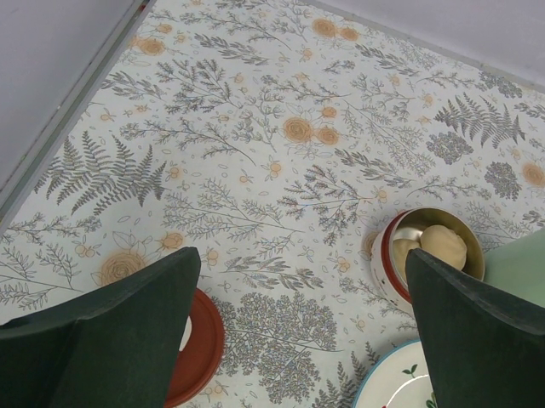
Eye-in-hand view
Prompt: Would a gripper nudging the cream-lidded bowl seen at (410, 223) straight to the image's vertical midline push it left or right?
A) left
B) right
Response: A

Prompt: Which side of centre, left or right, is the only one the part of the cream-lidded bowl seen at (410, 223) is present in?
A) right
B) left
Response: A

Prompt: Sorting detections by x ascending, would the white plate seen at (395, 387) come after or before an object sitting exactly at the image centre?
A) after
B) before
Response: A

